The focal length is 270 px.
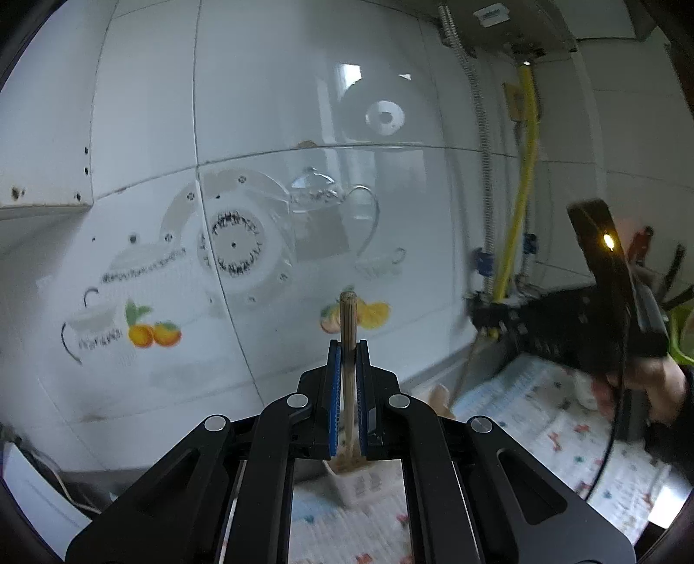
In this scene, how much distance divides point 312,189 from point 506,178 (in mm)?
391

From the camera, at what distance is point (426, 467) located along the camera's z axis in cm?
5.1

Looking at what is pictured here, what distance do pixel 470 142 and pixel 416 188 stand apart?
0.501 feet

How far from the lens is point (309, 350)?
1.052 ft

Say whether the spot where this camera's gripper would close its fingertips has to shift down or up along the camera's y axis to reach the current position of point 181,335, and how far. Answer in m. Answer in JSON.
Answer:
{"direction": "down", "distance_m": 0.024}

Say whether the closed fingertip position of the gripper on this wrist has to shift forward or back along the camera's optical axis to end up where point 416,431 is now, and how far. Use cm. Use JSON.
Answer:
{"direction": "back", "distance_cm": 6.7}

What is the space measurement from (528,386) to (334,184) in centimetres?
55.0

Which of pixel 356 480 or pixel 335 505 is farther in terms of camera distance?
pixel 335 505

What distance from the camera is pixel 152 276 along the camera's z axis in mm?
215

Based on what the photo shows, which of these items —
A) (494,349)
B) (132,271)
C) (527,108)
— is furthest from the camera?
(494,349)

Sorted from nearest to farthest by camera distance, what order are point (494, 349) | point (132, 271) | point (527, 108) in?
point (132, 271), point (527, 108), point (494, 349)

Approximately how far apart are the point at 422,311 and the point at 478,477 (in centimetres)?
35.3

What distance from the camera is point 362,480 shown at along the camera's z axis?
9.96 inches

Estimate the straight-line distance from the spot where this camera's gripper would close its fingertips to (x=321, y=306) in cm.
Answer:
18.5

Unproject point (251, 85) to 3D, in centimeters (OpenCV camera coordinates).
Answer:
(-10.2, -20.4, 21.1)

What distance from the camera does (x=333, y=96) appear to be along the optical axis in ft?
0.83

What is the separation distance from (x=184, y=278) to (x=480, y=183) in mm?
449

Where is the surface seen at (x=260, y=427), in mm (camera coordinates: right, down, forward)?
(-26, 42, 66)

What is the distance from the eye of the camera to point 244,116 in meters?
0.22

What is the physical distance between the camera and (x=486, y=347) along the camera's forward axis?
471mm

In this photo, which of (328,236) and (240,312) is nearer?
(240,312)

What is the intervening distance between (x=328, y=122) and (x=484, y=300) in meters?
0.37

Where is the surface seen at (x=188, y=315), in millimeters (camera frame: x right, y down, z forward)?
(-168, 36, 243)

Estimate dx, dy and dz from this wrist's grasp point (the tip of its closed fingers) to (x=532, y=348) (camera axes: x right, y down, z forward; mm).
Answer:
(127, 12, 19)

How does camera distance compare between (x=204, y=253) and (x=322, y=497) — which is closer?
(x=204, y=253)

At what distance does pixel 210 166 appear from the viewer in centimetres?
21.9

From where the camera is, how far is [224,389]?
27.9 cm
